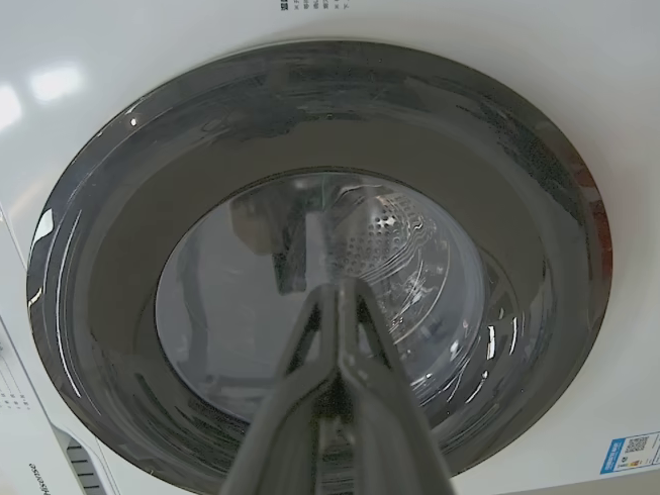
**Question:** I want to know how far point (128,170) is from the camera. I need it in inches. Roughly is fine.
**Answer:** approximately 15 inches

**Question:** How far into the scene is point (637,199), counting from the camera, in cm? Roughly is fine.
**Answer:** approximately 44 centimeters

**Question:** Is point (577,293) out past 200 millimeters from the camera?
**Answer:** yes

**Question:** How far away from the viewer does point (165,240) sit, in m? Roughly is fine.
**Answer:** approximately 0.41 meters

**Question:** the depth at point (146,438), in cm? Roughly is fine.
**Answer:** approximately 50 centimeters

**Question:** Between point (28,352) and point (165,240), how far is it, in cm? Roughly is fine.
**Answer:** approximately 20 centimeters

